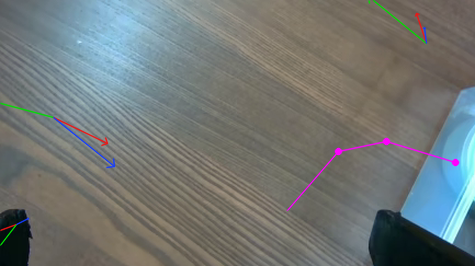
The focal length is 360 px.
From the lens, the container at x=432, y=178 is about 0.378 meters away.
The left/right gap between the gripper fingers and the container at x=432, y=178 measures 0.247 meters to the right.
